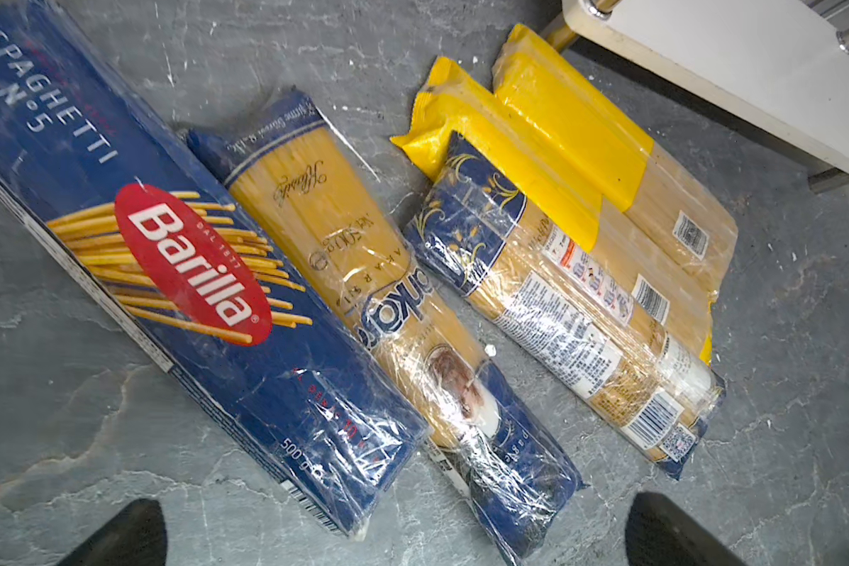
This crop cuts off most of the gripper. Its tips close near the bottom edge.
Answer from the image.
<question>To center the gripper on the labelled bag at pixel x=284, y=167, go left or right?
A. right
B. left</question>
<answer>B</answer>
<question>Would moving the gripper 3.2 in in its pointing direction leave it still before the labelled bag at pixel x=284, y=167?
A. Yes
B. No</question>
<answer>A</answer>
